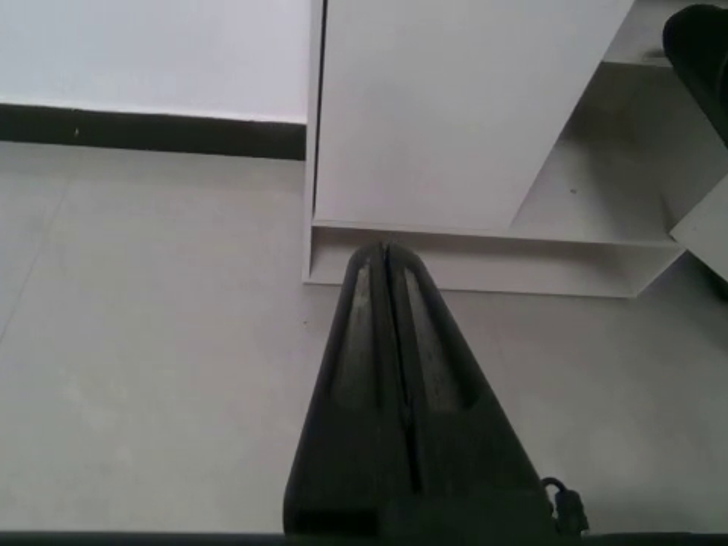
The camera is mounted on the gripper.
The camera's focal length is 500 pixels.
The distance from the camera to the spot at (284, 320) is 23.6 inches.
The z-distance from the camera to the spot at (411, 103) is 16.5 inches.
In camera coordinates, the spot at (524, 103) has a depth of 16.7 inches.
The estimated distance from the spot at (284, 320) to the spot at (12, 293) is 12.9 inches.
